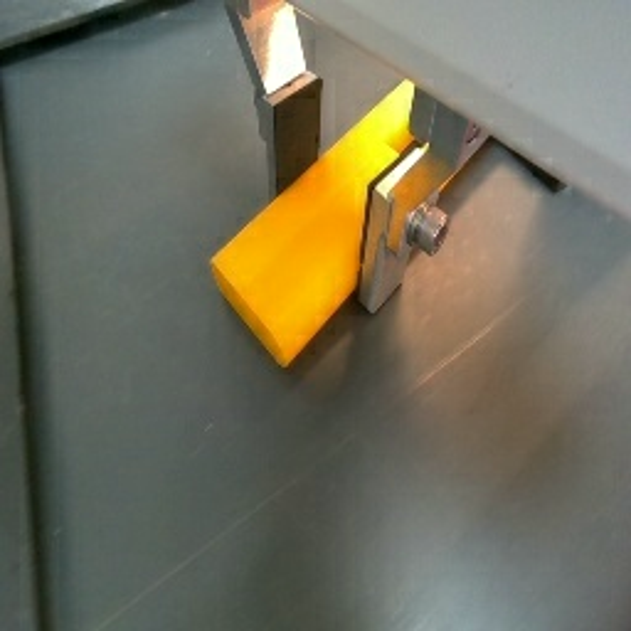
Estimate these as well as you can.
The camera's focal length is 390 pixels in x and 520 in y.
Kindly provide the distance between the surface at (538, 306) and the surface at (85, 314).
a) 4 inches
b) 7 inches
c) 11 inches
Answer: b
Give me the range from the camera to the surface at (277, 235).
a) 12 inches
b) 8 inches
c) 5 inches
Answer: c
Judging from the image, how far is the surface at (269, 198) from the surface at (504, 205)?
a) 4 inches
b) 7 inches
Answer: a
Calculate the distance from the surface at (277, 235) to the surface at (30, 134).
a) 6 inches
b) 11 inches
c) 3 inches
Answer: a
How far from the camera would you say the surface at (269, 198) is?
a) 1 inch
b) 2 inches
c) 6 inches
d) 4 inches
Answer: c
Which is the far one, the surface at (538, 306) or the surface at (425, 198)?
a) the surface at (538, 306)
b) the surface at (425, 198)
Answer: a
